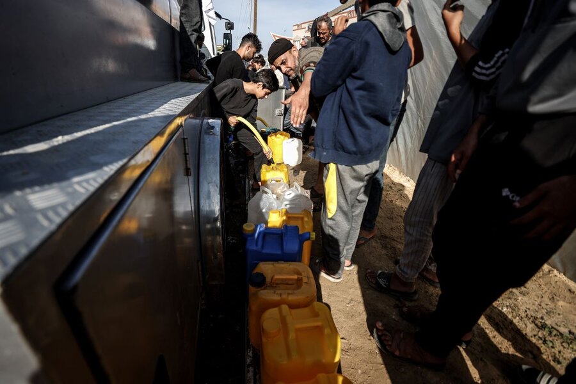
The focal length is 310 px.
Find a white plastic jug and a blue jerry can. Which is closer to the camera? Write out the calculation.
White plastic jug: at (262, 206), depth ≈ 189.3 cm
Blue jerry can: at (272, 244), depth ≈ 146.3 cm
Comparison: 146.3 < 189.3
Closer to the camera: blue jerry can
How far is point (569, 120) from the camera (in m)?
0.847
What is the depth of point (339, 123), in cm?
143.6
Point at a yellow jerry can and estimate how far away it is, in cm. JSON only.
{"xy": [277, 291], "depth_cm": 123.2}
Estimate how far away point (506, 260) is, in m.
0.971
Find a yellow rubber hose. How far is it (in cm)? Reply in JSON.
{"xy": [255, 134], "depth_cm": 257.6}
